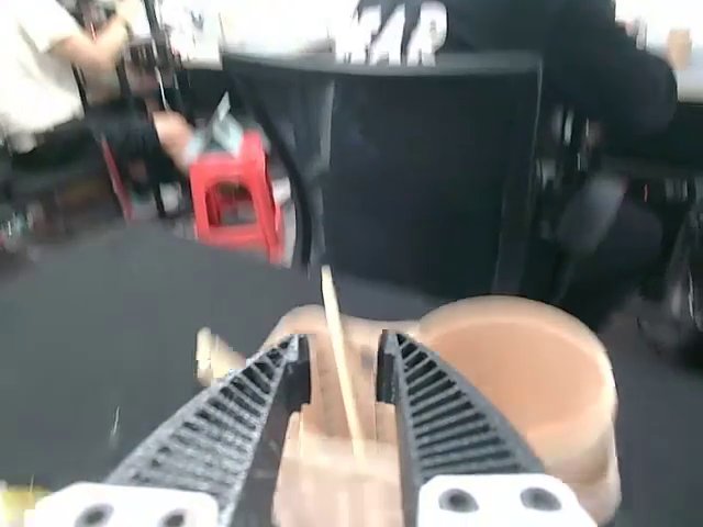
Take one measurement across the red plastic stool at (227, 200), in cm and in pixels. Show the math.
Real size ≈ 27.3 cm
Edges: (193, 204), (273, 195)
Size in pixels = √((273 - 193)² + (204 - 195)²) = 81 px
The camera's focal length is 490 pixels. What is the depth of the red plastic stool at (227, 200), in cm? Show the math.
Depth = focal length · real size / size in pixels = 490 · 27.3 / 81 = 165.1 cm
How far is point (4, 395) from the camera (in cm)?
40.3
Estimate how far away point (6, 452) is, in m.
0.360
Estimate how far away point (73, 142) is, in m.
1.632
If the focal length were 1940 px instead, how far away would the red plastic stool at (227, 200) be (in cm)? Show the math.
Depth = focal length · real size / size in pixels = 1940 · 27.3 / 81 = 653.9 cm
